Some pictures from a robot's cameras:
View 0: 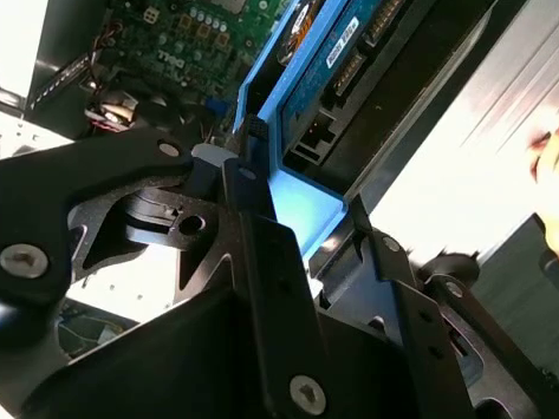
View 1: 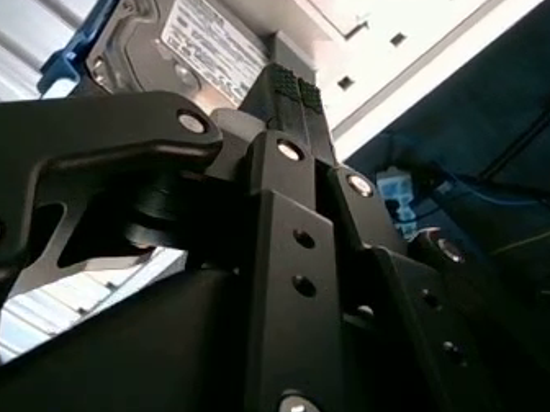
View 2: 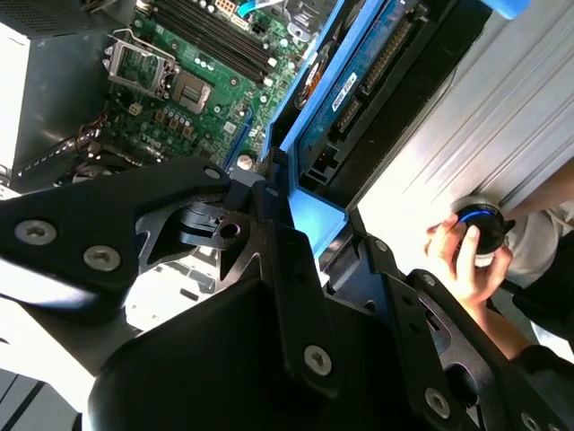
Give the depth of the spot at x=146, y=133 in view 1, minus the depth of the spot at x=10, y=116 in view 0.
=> -0.208 meters
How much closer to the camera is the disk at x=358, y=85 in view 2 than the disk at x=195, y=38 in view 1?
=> 0.155 meters
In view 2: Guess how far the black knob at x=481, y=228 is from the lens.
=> 0.434 meters
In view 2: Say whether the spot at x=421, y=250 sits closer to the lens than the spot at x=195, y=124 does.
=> No
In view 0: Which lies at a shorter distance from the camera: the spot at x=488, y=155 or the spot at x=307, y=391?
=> The spot at x=307, y=391
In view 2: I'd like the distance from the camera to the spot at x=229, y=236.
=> 0.113 meters
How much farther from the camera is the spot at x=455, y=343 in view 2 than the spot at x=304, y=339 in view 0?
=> 0.026 meters
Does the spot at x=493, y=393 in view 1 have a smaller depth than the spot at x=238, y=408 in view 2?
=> No
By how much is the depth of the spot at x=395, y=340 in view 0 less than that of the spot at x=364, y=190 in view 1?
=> 0.032 meters
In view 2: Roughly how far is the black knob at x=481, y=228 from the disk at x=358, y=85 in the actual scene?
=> 0.377 meters
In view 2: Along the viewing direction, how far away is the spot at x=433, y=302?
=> 0.110 meters
